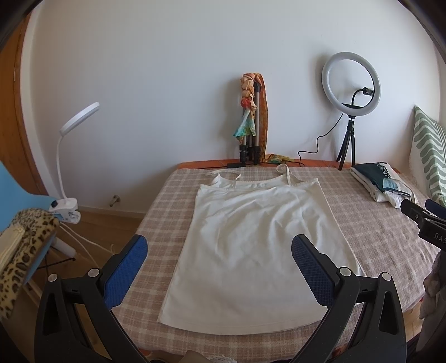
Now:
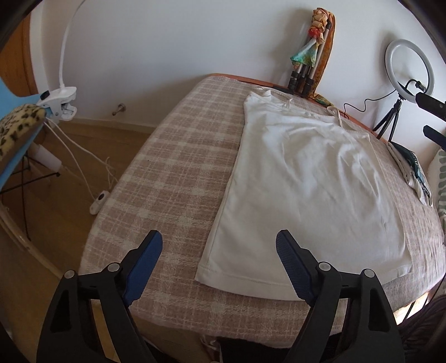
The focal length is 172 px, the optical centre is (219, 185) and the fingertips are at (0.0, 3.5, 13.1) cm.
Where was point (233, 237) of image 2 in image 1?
[176, 299]
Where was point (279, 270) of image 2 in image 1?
[206, 316]
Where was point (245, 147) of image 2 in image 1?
[188, 241]
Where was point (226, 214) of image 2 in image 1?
[172, 287]
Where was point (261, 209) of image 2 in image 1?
[194, 282]
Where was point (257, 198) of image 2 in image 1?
[191, 276]
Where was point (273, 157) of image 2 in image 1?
[206, 245]
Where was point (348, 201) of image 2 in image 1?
[274, 261]
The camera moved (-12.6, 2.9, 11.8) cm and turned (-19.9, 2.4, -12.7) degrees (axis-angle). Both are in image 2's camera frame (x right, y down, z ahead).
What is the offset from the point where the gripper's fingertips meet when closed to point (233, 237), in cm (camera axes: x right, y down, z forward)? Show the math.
Match in image 1: (176, 299)
Lens distortion: too large to triangulate
Depth by eye ≈ 15.9 cm
Right of the camera ≈ 1.3 cm
Down from the camera ≈ 5.0 cm
From the fingertips = (right, down, depth) - fingertips = (1.3, 5.0, 15.9) - (0.0, 3.5, 13.1) = (1.3, 1.5, 2.8) cm
Would the fingertips close on that exact spot? no
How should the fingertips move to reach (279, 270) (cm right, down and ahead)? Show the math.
Match in image 1: (206, 316)
Lens distortion: too large to triangulate
Depth by eye ≈ 14.7 cm
Right of the camera ≈ 5.9 cm
Down from the camera ≈ 8.3 cm
From the fingertips = (right, down, depth) - fingertips = (5.9, 8.3, 14.7) - (0.0, 3.5, 13.1) = (5.9, 4.8, 1.6) cm
Would the fingertips close on that exact spot? no
